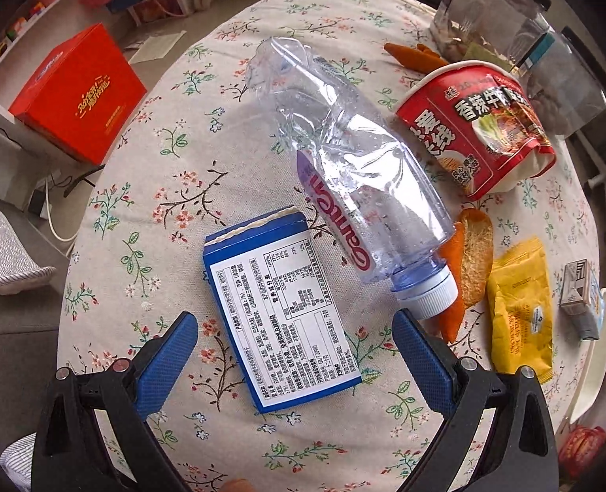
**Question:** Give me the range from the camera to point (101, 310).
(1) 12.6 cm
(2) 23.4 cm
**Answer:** 1

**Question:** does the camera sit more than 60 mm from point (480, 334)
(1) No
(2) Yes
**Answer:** 2

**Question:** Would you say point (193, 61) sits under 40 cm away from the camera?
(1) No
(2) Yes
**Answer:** 2

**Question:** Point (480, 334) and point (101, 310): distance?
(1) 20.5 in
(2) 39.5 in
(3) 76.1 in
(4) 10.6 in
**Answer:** 4

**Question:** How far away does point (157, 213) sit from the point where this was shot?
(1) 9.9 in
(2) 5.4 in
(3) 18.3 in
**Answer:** 2

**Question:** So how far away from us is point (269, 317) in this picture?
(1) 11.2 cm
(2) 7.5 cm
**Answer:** 1

